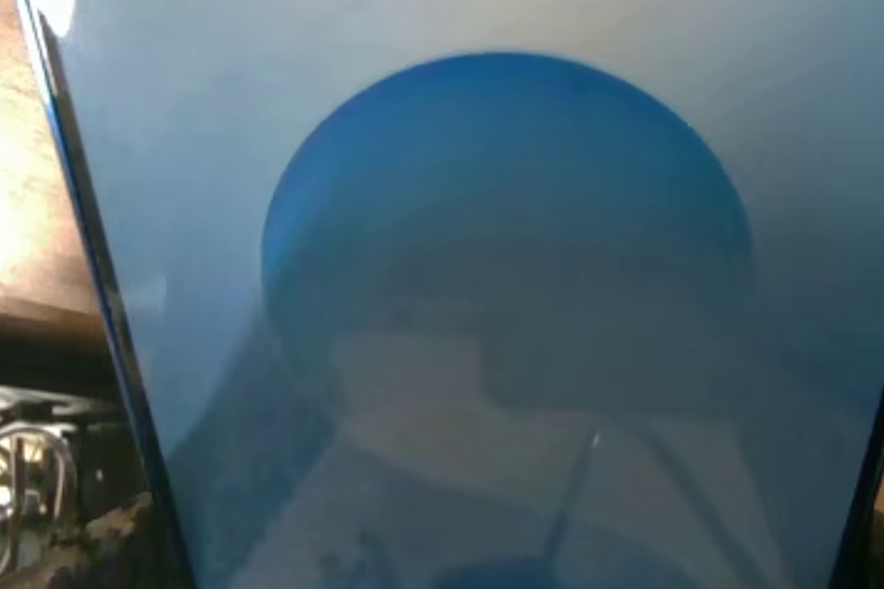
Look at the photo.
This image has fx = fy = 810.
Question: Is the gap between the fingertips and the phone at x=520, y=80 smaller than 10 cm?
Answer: yes

